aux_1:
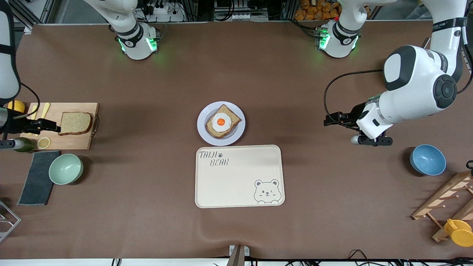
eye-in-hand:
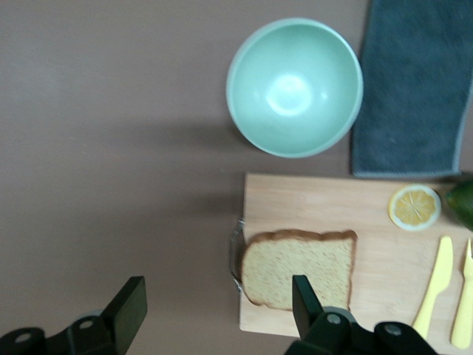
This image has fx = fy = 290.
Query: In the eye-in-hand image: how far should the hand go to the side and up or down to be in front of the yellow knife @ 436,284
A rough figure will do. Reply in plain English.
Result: Translate 268 millimeters to the right and 99 millimeters down.
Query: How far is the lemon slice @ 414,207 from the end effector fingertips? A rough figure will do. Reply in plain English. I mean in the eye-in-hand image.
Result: About 288 millimeters.
